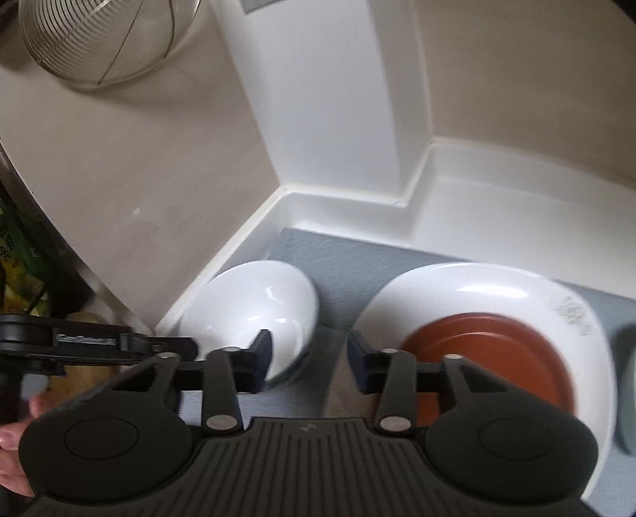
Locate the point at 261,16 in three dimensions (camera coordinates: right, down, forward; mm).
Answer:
(-42, -218, 187)

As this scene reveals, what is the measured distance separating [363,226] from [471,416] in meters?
0.271

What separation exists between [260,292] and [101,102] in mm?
202

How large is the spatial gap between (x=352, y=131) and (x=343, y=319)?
0.169 m

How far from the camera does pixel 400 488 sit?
3.8 cm

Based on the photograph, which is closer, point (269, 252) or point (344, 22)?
point (344, 22)

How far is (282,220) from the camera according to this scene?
34.1 centimetres

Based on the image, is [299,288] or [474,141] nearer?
[299,288]

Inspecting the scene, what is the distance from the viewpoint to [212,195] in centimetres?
26.6

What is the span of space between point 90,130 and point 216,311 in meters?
0.180

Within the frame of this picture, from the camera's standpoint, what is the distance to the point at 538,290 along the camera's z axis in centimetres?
18.8

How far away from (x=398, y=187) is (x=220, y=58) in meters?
0.215

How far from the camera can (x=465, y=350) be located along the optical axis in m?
0.197

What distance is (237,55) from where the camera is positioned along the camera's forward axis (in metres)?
0.228

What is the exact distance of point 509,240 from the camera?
0.269 meters

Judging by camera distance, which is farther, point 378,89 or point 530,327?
point 378,89

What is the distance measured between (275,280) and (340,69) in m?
0.186

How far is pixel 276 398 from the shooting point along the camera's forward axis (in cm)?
22.5

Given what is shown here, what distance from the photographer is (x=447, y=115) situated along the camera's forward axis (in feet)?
1.011

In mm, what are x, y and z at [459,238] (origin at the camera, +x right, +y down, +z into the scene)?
(162, -30, 290)

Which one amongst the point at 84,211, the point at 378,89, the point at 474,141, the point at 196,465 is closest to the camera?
the point at 196,465

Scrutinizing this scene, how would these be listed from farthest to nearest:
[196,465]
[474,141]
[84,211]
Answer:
[474,141] → [84,211] → [196,465]

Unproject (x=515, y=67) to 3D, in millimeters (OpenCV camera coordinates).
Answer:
(228, -222, 212)
